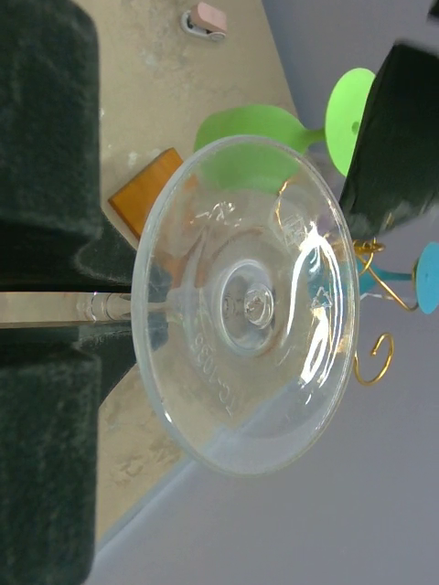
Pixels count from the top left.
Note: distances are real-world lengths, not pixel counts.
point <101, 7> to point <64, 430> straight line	616 mm.
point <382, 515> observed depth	489 mm.
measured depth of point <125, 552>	596 mm.
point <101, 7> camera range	508 mm.
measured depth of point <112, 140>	537 mm.
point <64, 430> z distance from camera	32 mm.
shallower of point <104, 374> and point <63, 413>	Point <63, 413>.
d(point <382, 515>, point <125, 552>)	391 mm.
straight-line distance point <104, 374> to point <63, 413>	49 mm.
